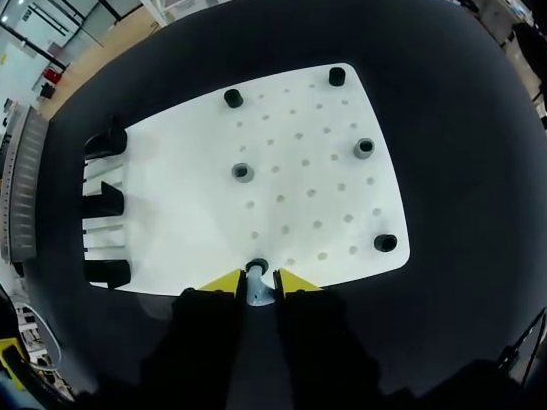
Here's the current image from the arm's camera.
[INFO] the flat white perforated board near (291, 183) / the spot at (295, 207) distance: 1.6 centimetres.
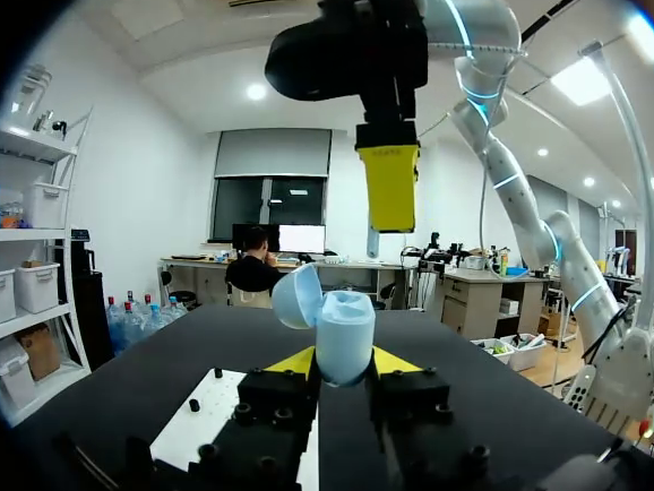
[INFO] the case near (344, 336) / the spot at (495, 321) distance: 201.2 centimetres.
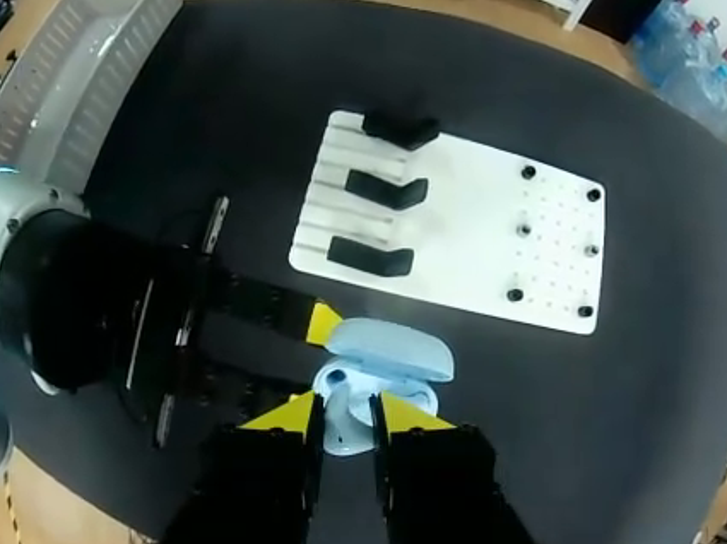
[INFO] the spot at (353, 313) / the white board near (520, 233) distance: 16.8 centimetres.
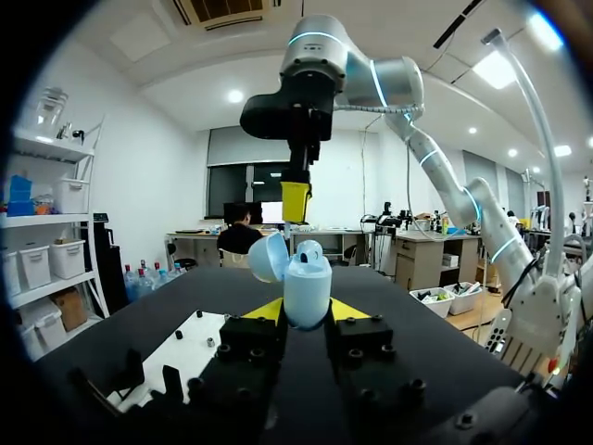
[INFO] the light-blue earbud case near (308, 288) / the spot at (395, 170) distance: 318.3 centimetres.
